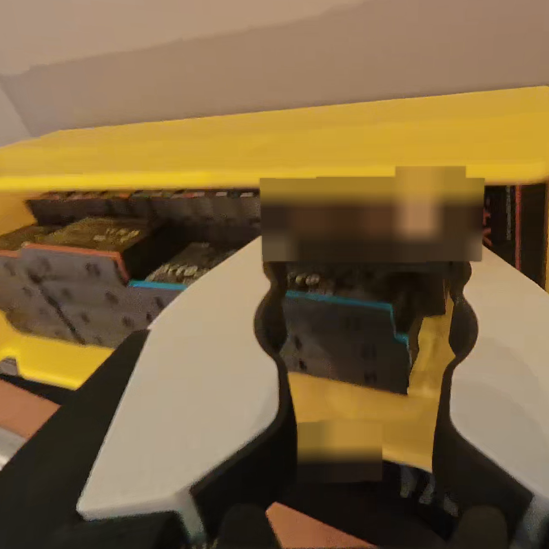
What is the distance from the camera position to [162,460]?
7.1 centimetres

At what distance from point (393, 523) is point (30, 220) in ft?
1.002

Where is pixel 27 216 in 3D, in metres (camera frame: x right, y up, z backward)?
(-0.129, 0.032, -0.286)

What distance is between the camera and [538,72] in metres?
0.146

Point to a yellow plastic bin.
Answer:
[204,145]

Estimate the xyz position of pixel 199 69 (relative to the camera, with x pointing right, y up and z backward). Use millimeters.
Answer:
(-31, 95, -223)

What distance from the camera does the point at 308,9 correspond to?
0.589 feet

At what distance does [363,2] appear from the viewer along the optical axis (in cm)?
16.7

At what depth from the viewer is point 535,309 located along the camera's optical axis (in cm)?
8.7

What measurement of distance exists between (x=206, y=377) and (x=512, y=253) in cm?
13.3

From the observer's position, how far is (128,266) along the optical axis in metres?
0.206

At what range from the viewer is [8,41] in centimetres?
27.7

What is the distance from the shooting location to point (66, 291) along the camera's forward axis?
0.753ft
